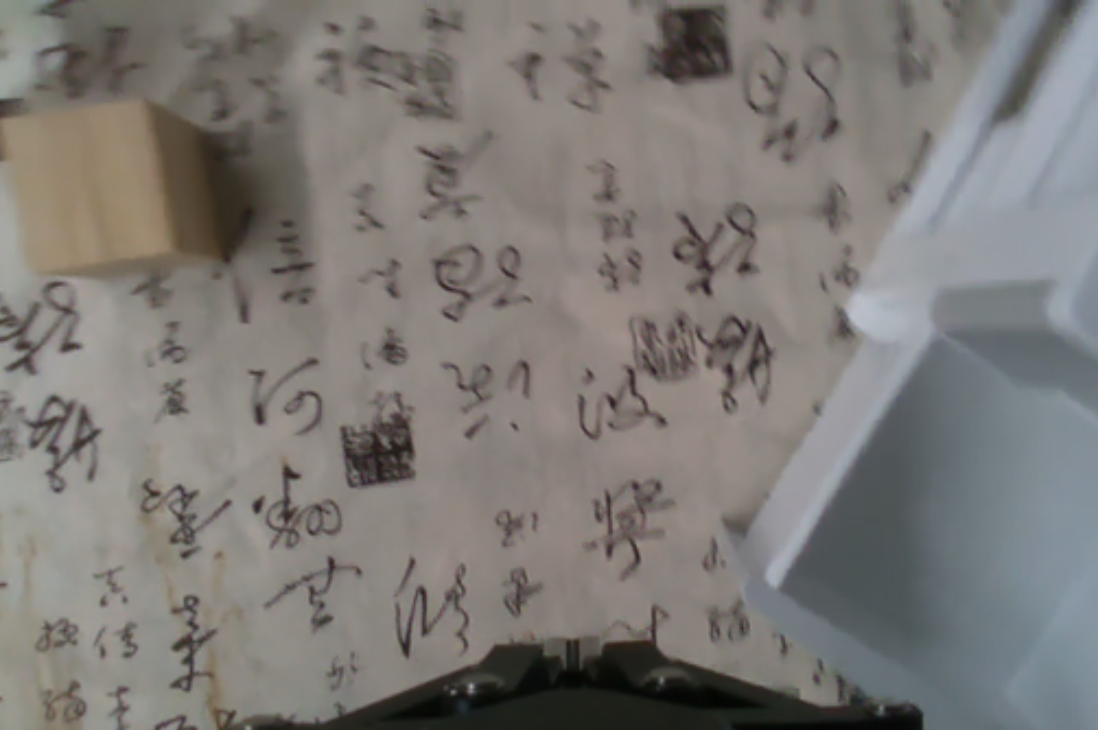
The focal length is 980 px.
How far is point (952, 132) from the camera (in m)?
0.440
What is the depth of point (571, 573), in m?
0.450
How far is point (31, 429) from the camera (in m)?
0.442
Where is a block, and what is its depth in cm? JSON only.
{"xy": [110, 178], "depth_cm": 37.9}
